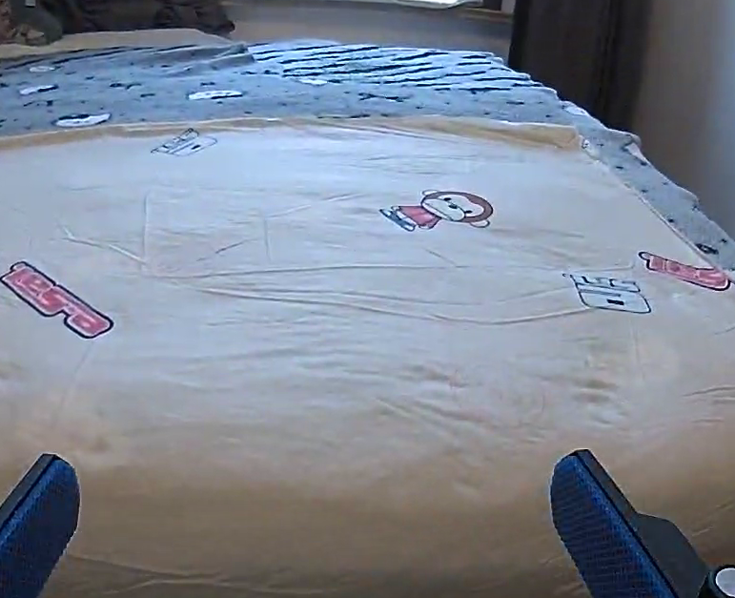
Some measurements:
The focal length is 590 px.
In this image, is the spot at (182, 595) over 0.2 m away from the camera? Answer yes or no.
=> yes
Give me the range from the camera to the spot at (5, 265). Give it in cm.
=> about 45.3 cm
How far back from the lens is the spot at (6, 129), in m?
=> about 0.780 m
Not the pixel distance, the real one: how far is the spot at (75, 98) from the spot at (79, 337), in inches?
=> about 28.3 in
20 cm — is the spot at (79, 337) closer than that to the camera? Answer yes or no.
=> no
